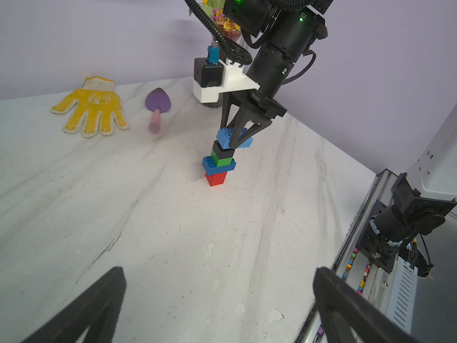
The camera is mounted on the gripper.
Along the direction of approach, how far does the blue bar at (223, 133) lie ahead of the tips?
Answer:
276 millimeters ahead.
